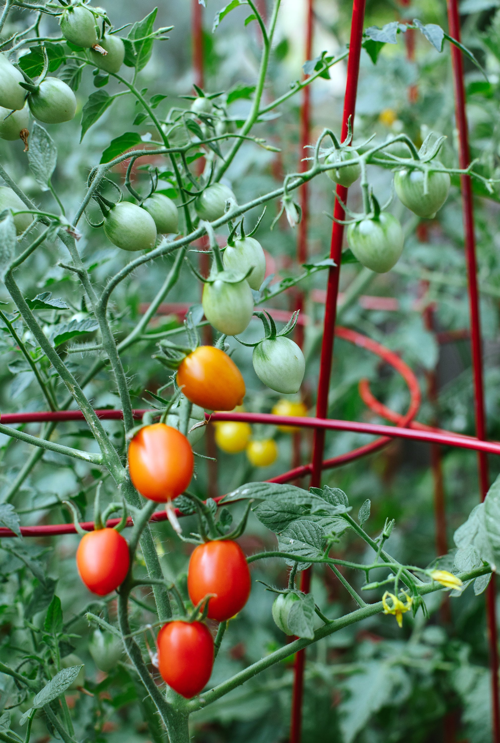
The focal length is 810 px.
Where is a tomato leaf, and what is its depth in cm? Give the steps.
Pixel: (42, 155)
Endpoints: (36, 122), (44, 190)
Apparent size = sqrt((44 - 36)**2 + (190 - 122)**2) = 68 px
Actual size ~ 4.0 cm
Distance from the camera = focal length * actual size / apparent size = 810 * 4.0 / 68 = 47.6 cm
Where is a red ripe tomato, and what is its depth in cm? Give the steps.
Pixel: (219, 578)
Endpoints: (213, 542), (227, 618)
Apparent size = sqrt((227 - 213)**2 + (618 - 542)**2) = 77 px
Actual size ~ 4.0 cm
Distance from the camera = focal length * actual size / apparent size = 810 * 4.0 / 77 = 42.1 cm
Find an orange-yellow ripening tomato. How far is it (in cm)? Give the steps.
Pixel: (160, 462)
Endpoints: (156, 423), (164, 502)
Apparent size = sqrt((164 - 156)**2 + (502 - 423)**2) = 79 px
Actual size ~ 3.9 cm
Distance from the camera = focal length * actual size / apparent size = 810 * 3.9 / 79 = 40.0 cm
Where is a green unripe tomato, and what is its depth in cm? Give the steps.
Pixel: (376, 241)
Endpoints: (370, 218), (385, 271)
Apparent size = sqrt((385 - 370)**2 + (271 - 218)**2) = 55 px
Actual size ~ 3.3 cm
Distance from the camera = focal length * actual size / apparent size = 810 * 3.3 / 55 = 48.6 cm
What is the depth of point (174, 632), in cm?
41.3
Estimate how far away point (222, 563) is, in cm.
41.7
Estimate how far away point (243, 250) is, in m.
0.481
